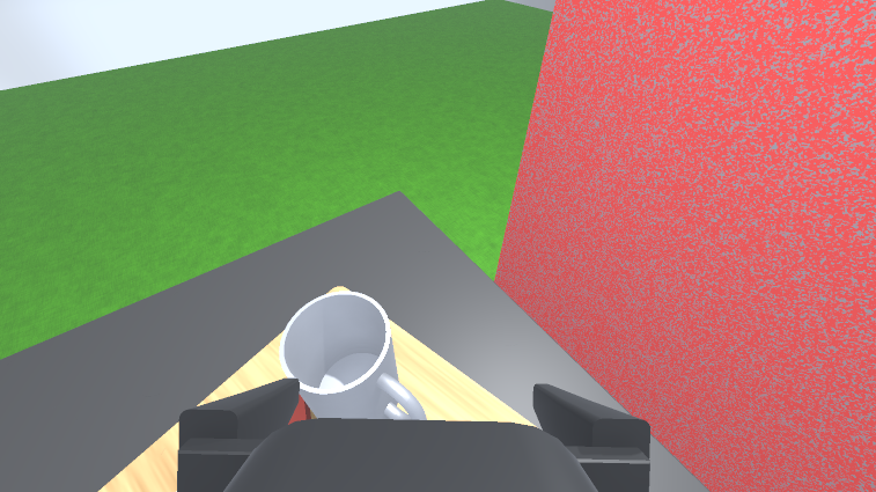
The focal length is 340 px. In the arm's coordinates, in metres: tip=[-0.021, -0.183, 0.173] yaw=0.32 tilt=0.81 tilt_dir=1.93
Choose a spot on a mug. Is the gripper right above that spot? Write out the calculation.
Mug: at (343, 355)
Where the gripper would land, going straight down: (422, 474)
Offset right in the picture: about -0.077 m
Offset up in the picture: about 0.090 m
Picture right, in the arm's axes = (cos(yaw), sin(yaw)) = (cos(0.32), sin(0.32)) = (0.949, 0.315)
Picture up, in the arm's axes = (-sin(yaw), cos(yaw)) = (-0.315, 0.949)
Move = offset right * picture right + offset up * picture up = -0.077 * (0.949, 0.315) + 0.090 * (-0.315, 0.949) = (-0.101, 0.061) m
New position = tip + move = (-0.021, -0.183) + (-0.101, 0.061) = (-0.122, -0.122) m
Distance to move = sqrt((-0.101)^2 + 0.061^2) = 0.118 m
Lined up (within 0.02 m)? 0.118 >= 0.02, so no
